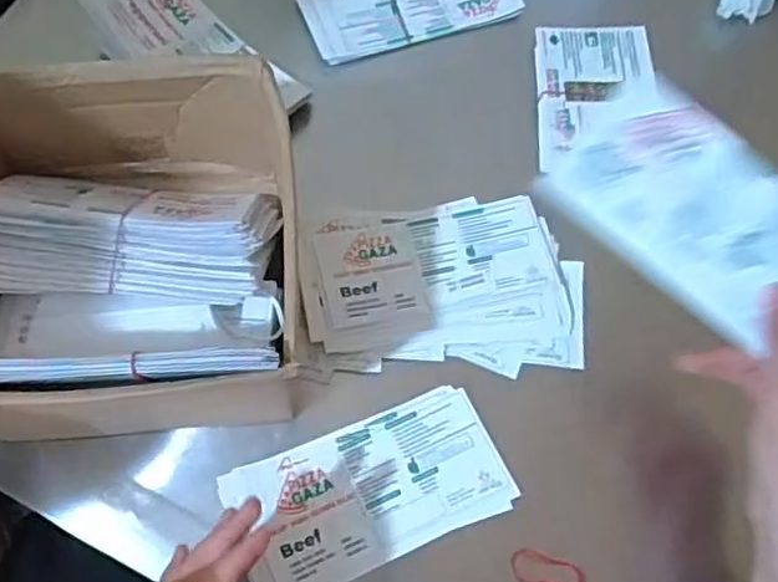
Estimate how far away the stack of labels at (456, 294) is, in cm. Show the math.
Edges: (304, 305), (568, 274)
Real size ≈ 16.9 cm
Apparent size = √((568 − 304)² + (305 − 274)²) = 266 px
Focal length ≈ 720 px
Distance from the camera = focal length × real size ÷ apparent size = 720 × 16.9 ÷ 266 = 45.7 cm
